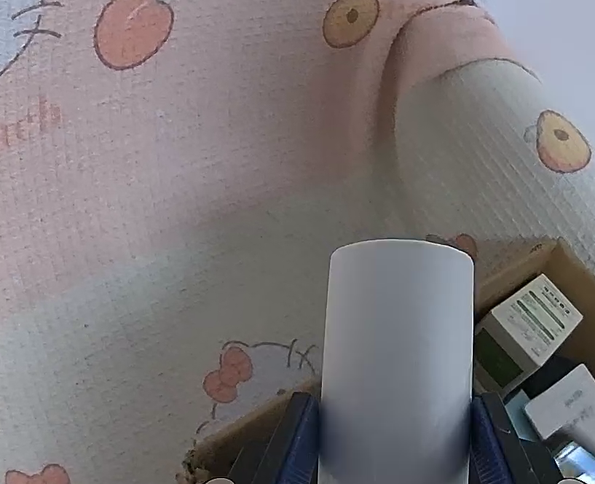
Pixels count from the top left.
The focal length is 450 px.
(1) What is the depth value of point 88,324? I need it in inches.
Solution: Approximately 13.5 inches.
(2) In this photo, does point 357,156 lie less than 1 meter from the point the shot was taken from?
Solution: Yes.
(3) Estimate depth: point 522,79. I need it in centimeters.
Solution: Approximately 35.3 centimeters.
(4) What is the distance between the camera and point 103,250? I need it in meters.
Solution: Approximately 0.374 meters.
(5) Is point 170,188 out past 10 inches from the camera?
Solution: Yes.
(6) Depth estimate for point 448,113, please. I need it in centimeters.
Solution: Approximately 38.3 centimeters.
